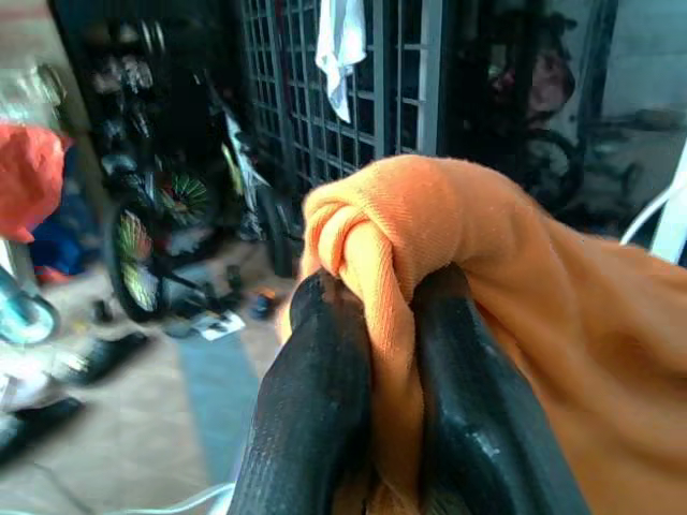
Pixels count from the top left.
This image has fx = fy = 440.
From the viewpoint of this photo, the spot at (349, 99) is 1.242 m away.
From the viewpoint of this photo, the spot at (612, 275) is 0.111 m away.
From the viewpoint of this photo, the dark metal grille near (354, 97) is 1.229 m away.
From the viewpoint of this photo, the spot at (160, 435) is 0.998 m away.
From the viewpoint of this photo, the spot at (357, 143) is 1.294 m away.
